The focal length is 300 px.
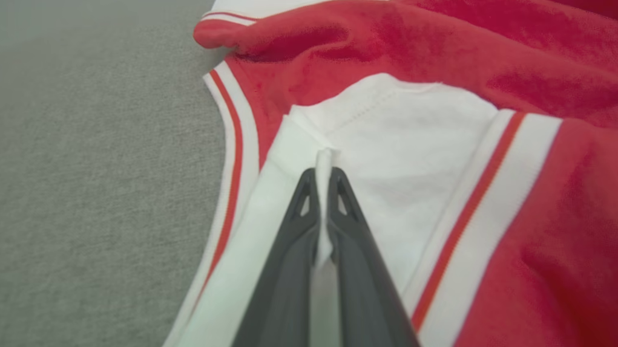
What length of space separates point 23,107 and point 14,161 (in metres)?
0.052

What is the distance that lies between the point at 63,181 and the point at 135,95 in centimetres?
5.8

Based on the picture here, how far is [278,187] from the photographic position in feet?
0.376

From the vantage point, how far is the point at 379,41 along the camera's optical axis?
0.130 meters

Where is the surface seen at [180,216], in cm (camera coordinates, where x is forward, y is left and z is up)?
(12.2, 5.1, -1.7)

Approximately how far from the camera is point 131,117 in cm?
16.2

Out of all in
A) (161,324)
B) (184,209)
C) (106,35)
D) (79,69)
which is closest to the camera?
(161,324)

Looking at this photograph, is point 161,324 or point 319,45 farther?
point 319,45

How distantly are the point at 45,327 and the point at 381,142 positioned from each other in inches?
5.47

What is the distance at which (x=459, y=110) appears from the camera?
110 mm

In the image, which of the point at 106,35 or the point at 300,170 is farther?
the point at 106,35

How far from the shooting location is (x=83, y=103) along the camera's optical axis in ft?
0.580

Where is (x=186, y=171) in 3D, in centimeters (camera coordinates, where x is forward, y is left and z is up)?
(13.4, 5.3, 0.1)

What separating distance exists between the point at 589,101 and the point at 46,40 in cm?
37.1

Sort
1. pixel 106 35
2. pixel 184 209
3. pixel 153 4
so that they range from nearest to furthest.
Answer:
1. pixel 184 209
2. pixel 106 35
3. pixel 153 4

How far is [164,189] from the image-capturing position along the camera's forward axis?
5.16 inches

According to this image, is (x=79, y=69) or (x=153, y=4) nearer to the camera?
(x=79, y=69)

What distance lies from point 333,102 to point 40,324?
13.7cm

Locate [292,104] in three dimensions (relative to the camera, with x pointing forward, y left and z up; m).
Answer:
(0.131, 0.007, 0.031)

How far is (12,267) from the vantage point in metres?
0.123

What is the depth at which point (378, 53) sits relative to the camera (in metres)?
0.131

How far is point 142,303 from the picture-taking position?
10.7cm

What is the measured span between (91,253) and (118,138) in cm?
6.0
